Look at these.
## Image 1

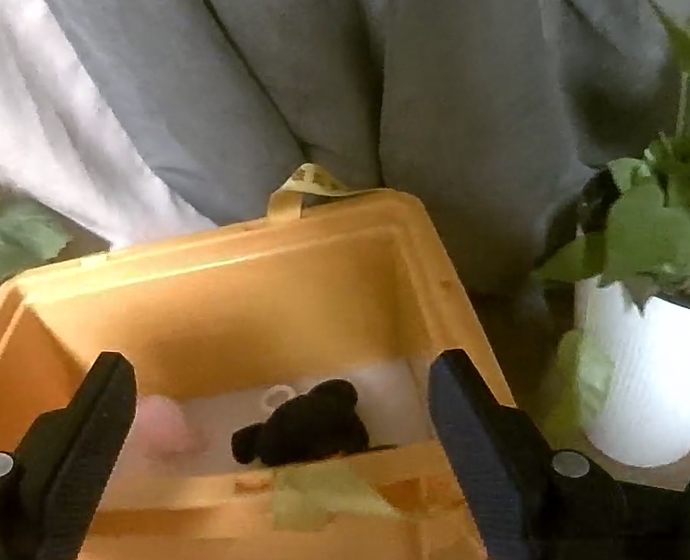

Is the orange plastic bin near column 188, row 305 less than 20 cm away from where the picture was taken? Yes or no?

no

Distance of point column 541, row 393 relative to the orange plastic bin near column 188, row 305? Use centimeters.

24.7 cm

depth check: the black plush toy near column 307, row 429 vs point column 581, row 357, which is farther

the black plush toy near column 307, row 429

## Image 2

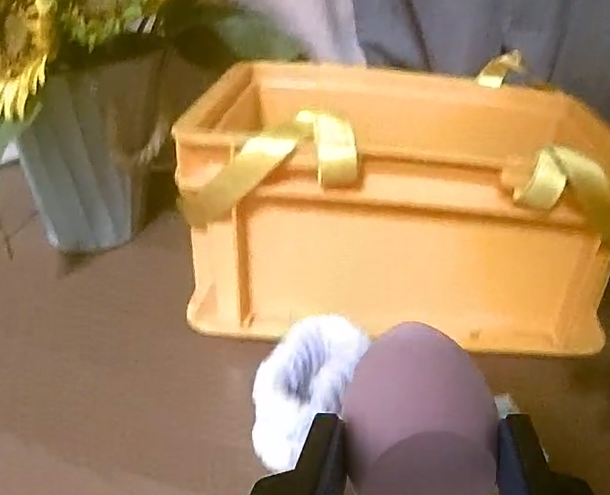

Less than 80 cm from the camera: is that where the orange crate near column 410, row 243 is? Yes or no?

yes

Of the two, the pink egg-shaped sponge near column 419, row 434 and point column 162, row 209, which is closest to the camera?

the pink egg-shaped sponge near column 419, row 434

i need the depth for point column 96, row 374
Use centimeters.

33.6 cm

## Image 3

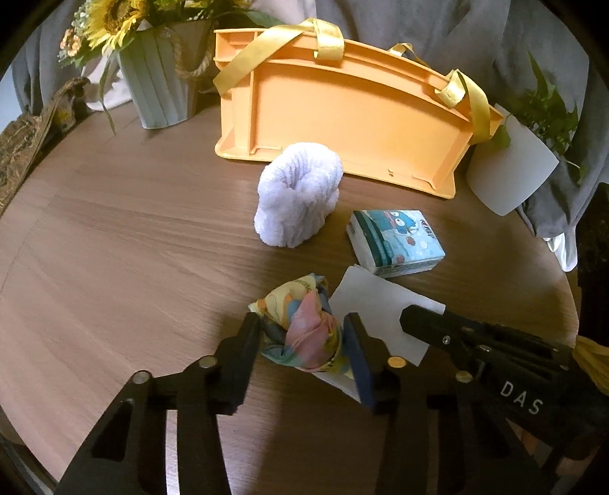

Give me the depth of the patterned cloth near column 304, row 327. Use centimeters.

10.2 cm

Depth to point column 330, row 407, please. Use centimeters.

11.8 cm

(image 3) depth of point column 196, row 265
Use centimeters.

15.5 cm

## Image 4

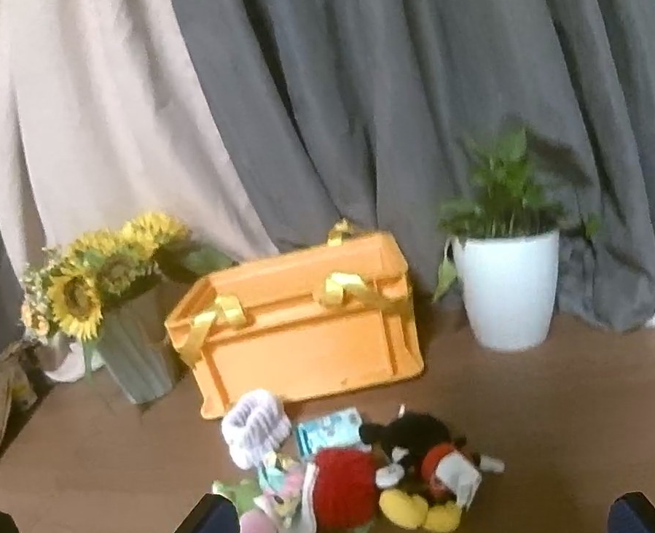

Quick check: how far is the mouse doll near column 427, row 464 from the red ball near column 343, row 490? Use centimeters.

6.9 cm

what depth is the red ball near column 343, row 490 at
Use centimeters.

31.5 cm

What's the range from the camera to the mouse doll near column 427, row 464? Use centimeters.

31.2 cm

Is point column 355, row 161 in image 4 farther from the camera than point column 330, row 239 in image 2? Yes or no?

yes

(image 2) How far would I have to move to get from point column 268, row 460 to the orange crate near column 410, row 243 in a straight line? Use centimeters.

14.6 cm

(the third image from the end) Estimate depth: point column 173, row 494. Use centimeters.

26.3 cm

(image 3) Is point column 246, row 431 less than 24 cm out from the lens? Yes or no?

yes

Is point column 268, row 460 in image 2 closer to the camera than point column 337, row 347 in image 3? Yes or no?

no

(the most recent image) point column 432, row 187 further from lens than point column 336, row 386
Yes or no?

yes

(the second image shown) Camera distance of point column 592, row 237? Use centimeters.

29.8 cm

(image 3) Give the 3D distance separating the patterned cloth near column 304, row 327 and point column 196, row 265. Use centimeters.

9.6 cm

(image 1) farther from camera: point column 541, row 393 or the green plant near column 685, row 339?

point column 541, row 393

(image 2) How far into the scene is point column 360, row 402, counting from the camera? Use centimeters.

12.2 cm

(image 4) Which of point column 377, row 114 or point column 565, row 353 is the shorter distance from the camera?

point column 565, row 353

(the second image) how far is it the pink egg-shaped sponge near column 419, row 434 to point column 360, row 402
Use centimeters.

1.7 cm

